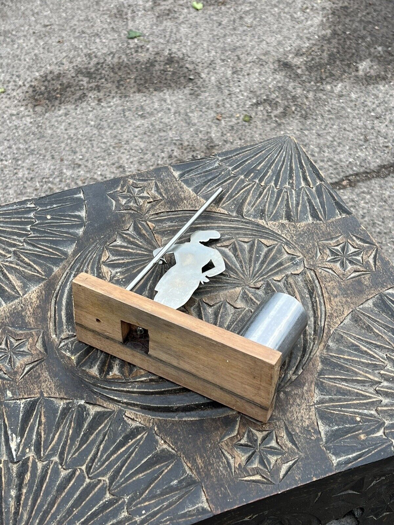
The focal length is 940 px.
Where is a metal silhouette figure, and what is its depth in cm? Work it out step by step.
Location: (189, 269)
Opposite edges: (162, 303), (217, 232)
Size in the image = sqrt((217 - 162)^2 + (303 - 232)^2) = 90 px
True size ≈ 8.1 cm
Distance = focal length * true size / size in the image = 940 * 8.1 / 90 = 84.6 cm
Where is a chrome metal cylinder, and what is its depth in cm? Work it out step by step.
Location: (277, 323)
Opposite edges: (247, 338), (303, 307)
Size in the image = sqrt((303 - 247)^2 + (338 - 307)^2) = 64 px
True size ≈ 5.3 cm
Distance = focal length * true size / size in the image = 940 * 5.3 / 64 = 77.8 cm
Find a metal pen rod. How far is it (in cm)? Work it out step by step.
Location: (172, 241)
Opposite edges: (127, 289), (222, 188)
Size in the image = sqrt((222 - 127)^2 + (289 - 188)^2) = 139 px
True size ≈ 12.5 cm
Distance = focal length * true size / size in the image = 940 * 12.5 / 139 = 84.5 cm
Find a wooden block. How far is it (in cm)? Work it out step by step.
Location: (178, 346)
Opposite edges: (74, 297), (274, 391)
Size in the image = sqrt((274 - 74)^2 + (391 - 297)^2) = 221 px
True size ≈ 17.6 cm
Distance = focal length * true size / size in the image = 940 * 17.6 / 221 = 74.9 cm
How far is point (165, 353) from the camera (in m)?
0.76
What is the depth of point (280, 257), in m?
0.88
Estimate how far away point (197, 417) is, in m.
0.76
